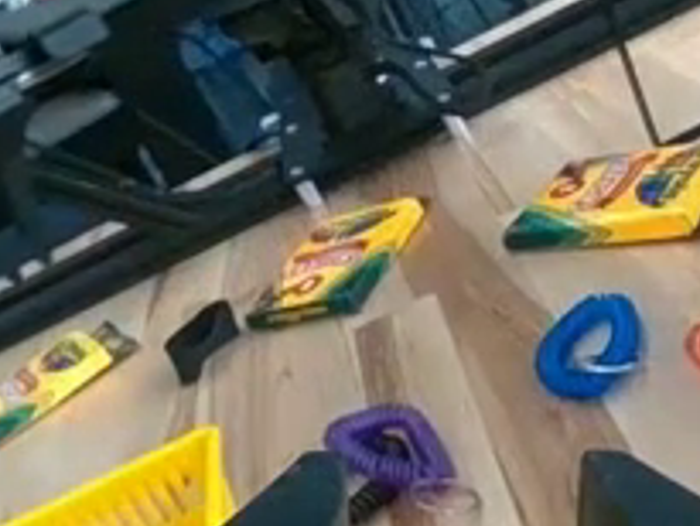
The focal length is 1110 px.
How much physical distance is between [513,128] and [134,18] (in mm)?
537

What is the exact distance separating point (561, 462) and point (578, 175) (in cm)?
20.9

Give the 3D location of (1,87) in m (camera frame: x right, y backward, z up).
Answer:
(-0.163, -0.529, 0.082)

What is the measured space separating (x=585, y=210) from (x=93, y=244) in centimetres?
42.6

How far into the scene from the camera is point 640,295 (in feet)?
1.46

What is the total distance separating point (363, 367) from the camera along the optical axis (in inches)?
19.88

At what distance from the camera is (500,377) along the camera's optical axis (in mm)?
441

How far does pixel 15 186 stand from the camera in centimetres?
53.1

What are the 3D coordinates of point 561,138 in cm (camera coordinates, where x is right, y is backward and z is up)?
(12.2, -63.2, 7.1)

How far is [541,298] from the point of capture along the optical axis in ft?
1.58

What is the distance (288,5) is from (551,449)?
0.41 meters

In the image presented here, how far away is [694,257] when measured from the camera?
452 millimetres

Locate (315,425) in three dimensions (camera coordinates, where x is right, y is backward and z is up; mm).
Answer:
(-14, -479, -71)

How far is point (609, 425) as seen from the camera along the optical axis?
38.1 centimetres

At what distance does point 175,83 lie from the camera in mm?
1134

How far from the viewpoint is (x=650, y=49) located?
0.69 m
